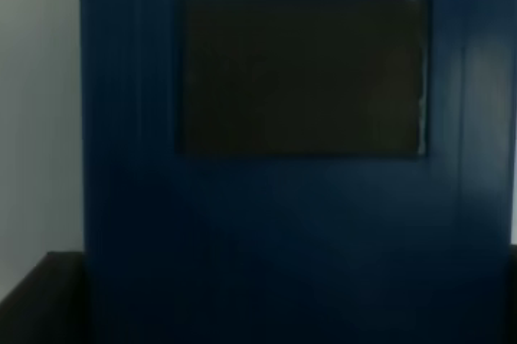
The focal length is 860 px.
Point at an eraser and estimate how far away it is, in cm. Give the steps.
Pixel: (304, 133)
Edges: (85, 184), (511, 184)
Span in the image = 511 − 85 = 426 px
Real span ≈ 5.3 cm
Distance from the camera = focal length × real span ÷ span in the image = 860 × 5.3 ÷ 426 = 10.7 cm
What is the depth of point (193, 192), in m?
0.107
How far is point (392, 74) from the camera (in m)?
0.105
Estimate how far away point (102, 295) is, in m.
0.108
